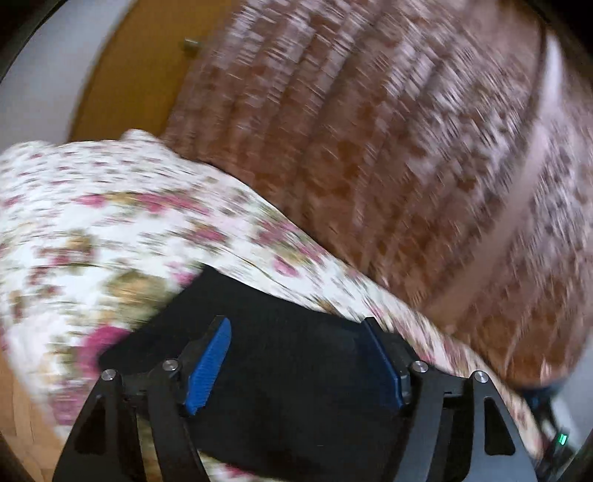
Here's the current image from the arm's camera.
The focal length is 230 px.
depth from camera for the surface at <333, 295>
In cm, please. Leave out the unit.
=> 41.4
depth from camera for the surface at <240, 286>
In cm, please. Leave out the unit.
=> 28.6
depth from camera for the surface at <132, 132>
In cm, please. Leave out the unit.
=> 51.3
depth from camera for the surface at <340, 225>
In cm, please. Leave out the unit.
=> 59.7
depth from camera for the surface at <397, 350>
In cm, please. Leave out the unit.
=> 8.3
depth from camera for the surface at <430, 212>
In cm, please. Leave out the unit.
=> 52.2
